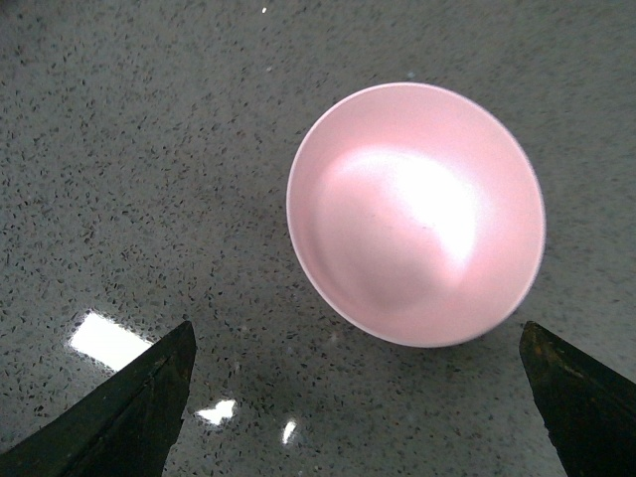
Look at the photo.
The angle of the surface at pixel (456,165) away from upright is 24°.
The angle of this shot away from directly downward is 15°.
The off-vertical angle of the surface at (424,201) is 86°.
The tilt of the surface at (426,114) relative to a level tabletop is 72°.
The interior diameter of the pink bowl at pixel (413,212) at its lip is 11.4 centimeters.
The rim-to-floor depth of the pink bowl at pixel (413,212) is 4.4 centimeters.
